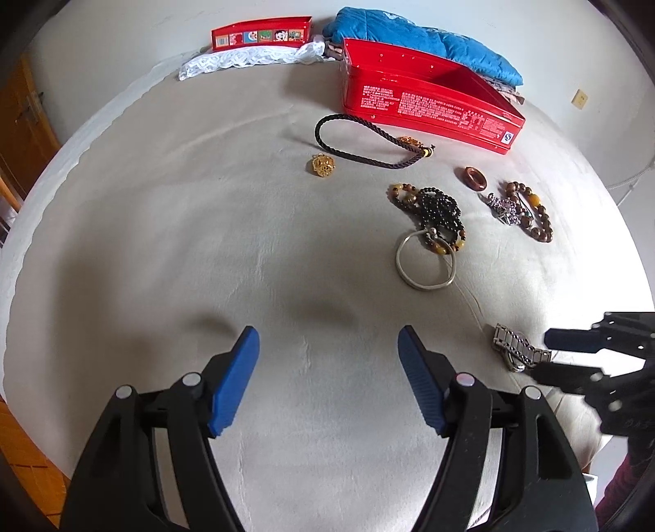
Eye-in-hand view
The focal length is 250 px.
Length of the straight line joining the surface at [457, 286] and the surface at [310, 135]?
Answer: Best guess: 19.8 cm.
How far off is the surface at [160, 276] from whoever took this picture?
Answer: About 14.9 cm from the camera.
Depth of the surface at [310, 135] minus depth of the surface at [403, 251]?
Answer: The surface at [310, 135] sits 5.7 cm further back.
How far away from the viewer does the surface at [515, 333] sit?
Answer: 14.5 cm, roughly.
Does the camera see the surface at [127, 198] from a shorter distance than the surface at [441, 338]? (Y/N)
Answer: N.
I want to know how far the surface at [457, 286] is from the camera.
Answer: Roughly 16.4 cm from the viewpoint.
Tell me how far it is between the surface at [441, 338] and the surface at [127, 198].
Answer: It's about 29.6 cm.
